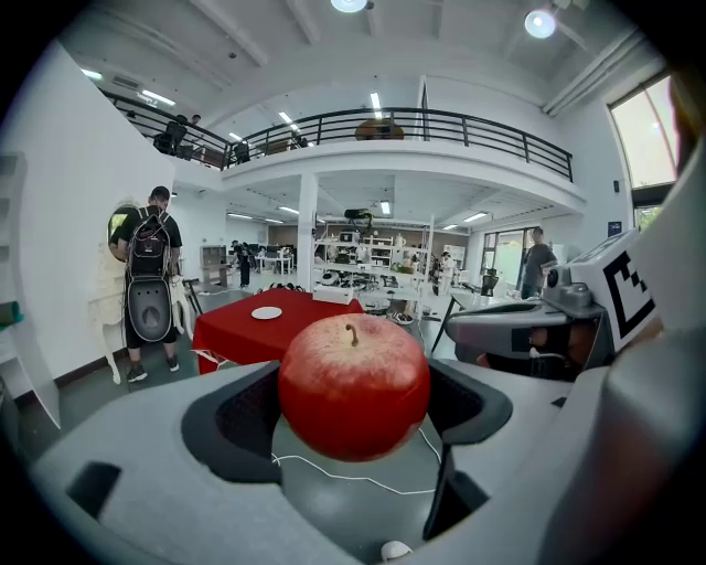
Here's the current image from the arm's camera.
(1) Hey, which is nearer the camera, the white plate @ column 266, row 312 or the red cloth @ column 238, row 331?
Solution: red cloth
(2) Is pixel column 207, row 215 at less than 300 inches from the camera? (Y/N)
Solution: Y.
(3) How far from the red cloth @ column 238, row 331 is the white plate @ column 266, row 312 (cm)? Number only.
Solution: 20.5
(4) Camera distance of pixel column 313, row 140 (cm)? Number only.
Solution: 257.3
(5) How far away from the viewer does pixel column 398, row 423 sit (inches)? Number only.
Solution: 2.6
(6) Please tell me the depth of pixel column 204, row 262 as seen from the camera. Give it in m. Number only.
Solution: 3.826
